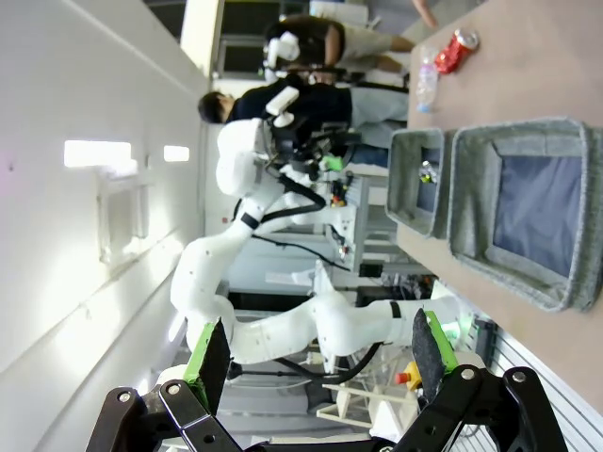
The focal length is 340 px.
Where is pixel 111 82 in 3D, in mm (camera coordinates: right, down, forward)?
(-1586, -1277, 2410)

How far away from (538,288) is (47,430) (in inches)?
98.66

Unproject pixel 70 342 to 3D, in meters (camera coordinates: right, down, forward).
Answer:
(-1.582, 0.742, 1.927)

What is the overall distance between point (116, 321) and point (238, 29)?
5775 mm

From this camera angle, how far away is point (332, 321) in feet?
2.65

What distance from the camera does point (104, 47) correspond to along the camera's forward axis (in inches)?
84.53

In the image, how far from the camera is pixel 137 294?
314.8 centimetres

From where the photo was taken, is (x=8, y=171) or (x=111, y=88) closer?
(x=8, y=171)

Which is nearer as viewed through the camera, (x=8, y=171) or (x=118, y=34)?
(x=8, y=171)

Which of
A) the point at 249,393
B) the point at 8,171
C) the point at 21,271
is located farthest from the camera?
the point at 249,393

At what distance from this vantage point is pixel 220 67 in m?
6.05

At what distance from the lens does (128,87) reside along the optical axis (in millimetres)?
2764

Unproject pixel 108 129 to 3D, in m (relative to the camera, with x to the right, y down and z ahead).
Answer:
(-1.599, -0.875, 2.492)

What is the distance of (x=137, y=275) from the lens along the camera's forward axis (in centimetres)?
317.1

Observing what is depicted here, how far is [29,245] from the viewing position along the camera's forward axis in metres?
1.55

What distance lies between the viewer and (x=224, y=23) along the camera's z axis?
5.88 meters

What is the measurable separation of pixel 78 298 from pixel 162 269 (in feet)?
6.09

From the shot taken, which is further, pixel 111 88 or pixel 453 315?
pixel 111 88

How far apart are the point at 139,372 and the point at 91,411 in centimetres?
104.4

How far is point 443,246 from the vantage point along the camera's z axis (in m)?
0.74

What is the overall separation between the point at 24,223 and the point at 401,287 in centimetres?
280.6

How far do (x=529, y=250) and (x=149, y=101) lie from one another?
3.81 m

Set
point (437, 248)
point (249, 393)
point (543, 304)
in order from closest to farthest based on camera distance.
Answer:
1. point (543, 304)
2. point (437, 248)
3. point (249, 393)
